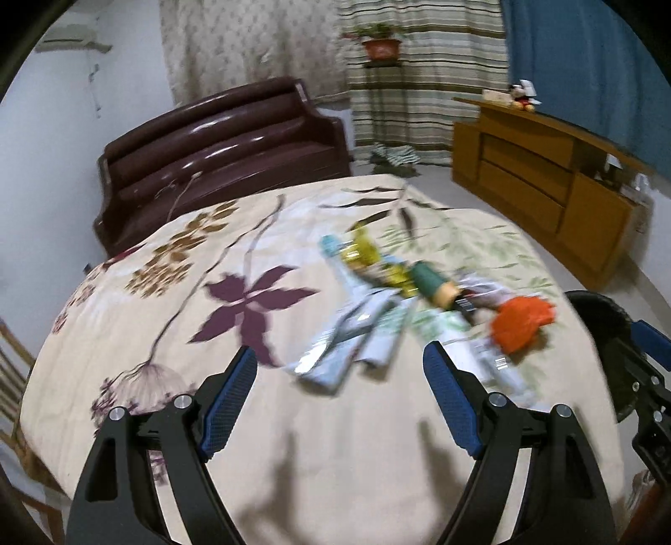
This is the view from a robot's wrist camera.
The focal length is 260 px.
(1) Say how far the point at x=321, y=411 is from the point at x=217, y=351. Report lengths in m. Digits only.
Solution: 0.108
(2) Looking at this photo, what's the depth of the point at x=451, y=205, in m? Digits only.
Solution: 1.491
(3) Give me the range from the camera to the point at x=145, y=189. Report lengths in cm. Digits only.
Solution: 146.1
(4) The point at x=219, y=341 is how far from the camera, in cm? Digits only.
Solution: 21.0
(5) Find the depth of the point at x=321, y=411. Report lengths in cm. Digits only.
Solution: 15.8
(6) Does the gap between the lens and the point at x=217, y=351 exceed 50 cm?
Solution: no
